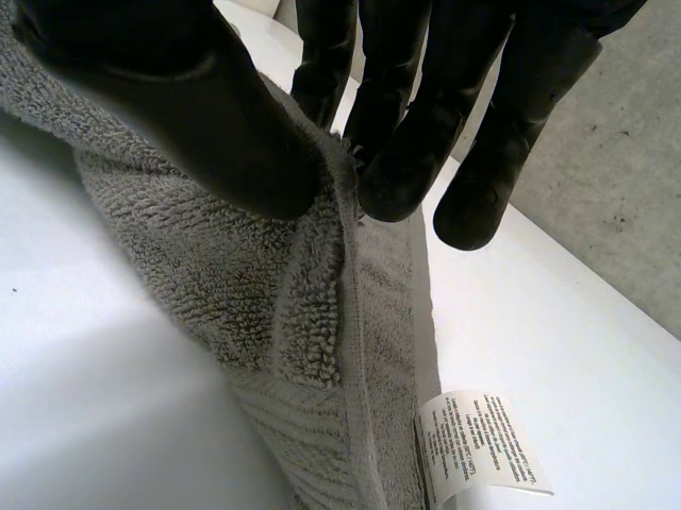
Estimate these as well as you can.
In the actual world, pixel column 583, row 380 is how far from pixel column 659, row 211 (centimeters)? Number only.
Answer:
35.2
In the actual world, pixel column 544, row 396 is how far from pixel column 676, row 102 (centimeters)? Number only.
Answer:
46.9
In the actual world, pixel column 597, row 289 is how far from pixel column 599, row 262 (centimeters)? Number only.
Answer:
7.3
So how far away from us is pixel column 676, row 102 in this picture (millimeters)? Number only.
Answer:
523
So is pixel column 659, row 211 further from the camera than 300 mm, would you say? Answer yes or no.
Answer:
Yes.
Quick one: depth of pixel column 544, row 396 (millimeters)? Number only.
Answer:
287
